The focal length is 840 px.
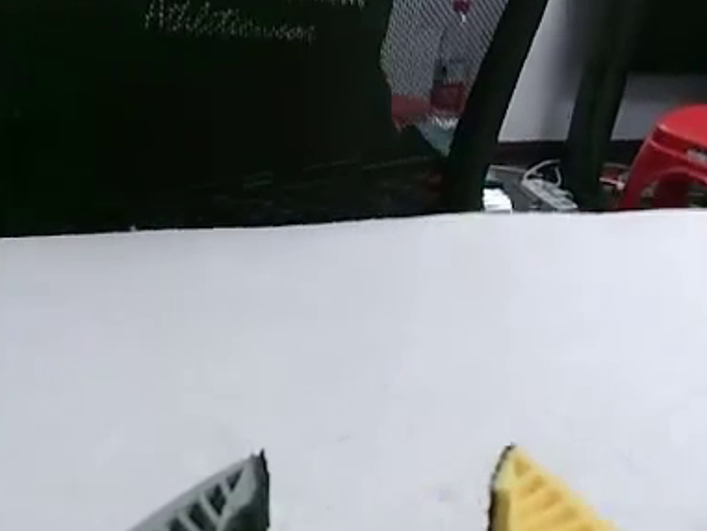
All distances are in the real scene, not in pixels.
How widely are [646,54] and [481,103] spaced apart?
5.700 ft

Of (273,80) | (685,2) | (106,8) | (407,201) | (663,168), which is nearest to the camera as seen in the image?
(106,8)

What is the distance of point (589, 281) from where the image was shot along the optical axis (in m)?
0.472

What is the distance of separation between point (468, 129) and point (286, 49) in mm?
187

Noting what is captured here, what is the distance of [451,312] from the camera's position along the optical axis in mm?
425

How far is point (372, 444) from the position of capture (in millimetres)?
336

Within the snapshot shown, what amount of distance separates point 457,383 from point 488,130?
0.399 metres

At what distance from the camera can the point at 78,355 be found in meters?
0.359

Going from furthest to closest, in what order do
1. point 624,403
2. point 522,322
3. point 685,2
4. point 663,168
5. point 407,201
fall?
1. point 685,2
2. point 663,168
3. point 407,201
4. point 522,322
5. point 624,403

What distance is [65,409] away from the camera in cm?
32.9

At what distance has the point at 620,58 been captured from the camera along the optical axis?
2.222 metres

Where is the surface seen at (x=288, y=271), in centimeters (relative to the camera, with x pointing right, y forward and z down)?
(-3.4, 43.8, 0.3)

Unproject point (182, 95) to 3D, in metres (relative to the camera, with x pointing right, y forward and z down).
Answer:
(-0.124, 0.613, -0.123)

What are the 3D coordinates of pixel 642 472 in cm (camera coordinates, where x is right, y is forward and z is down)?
(11.9, 34.5, 8.5)

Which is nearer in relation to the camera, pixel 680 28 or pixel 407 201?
pixel 407 201

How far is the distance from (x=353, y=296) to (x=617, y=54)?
2.001m

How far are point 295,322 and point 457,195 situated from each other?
1.299 ft

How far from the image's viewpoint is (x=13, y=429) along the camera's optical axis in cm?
31.7

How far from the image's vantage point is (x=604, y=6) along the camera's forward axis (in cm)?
227.7

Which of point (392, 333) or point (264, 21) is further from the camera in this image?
point (264, 21)

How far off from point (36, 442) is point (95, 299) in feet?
0.317

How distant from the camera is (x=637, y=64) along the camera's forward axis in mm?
2270

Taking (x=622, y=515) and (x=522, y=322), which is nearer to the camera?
(x=622, y=515)
